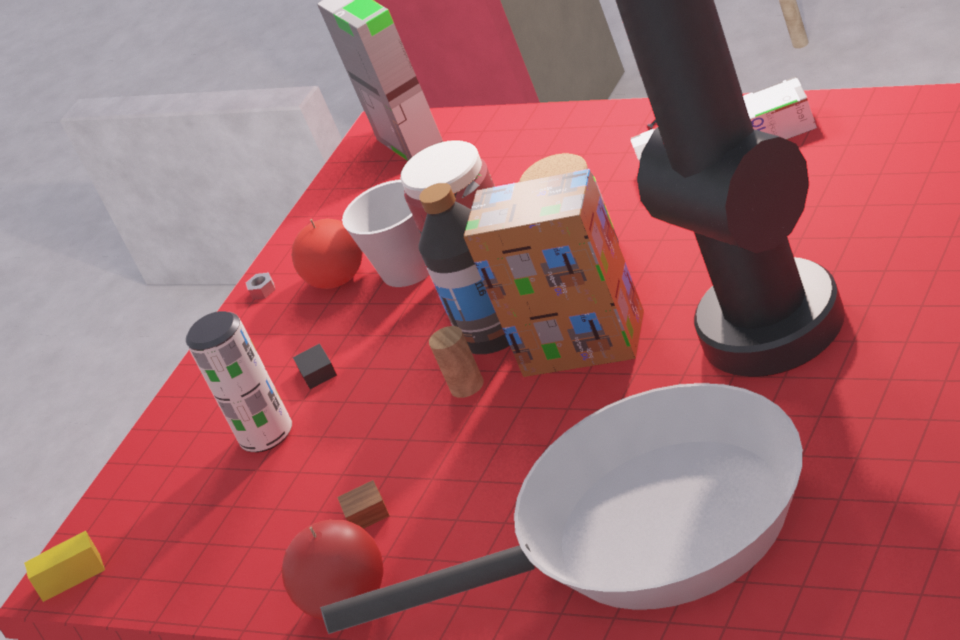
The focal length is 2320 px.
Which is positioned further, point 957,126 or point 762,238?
point 957,126

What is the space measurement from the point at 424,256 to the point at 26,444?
6.108 feet

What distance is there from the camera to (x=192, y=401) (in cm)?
225.8

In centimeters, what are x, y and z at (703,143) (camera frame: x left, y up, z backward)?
(-18.1, 14.3, -187.8)

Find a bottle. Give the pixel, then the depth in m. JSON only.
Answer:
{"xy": [457, 271], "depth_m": 2.097}

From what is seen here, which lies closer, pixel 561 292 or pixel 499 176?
pixel 561 292

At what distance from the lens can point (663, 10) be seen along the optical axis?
1808mm

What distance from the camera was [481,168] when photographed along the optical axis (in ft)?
7.148

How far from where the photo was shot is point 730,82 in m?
1.865

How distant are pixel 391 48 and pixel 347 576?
0.707 meters

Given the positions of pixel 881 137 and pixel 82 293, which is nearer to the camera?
pixel 881 137

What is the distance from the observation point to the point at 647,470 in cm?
193.9

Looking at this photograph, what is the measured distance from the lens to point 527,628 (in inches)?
72.57

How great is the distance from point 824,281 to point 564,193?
0.237 meters

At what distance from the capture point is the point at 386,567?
1.962m

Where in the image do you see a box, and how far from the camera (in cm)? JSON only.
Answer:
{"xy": [381, 75], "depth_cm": 239.8}

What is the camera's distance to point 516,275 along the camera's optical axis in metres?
2.032

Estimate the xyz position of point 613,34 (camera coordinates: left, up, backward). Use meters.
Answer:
(-0.243, 0.519, -4.216)

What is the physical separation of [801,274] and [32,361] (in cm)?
225.0
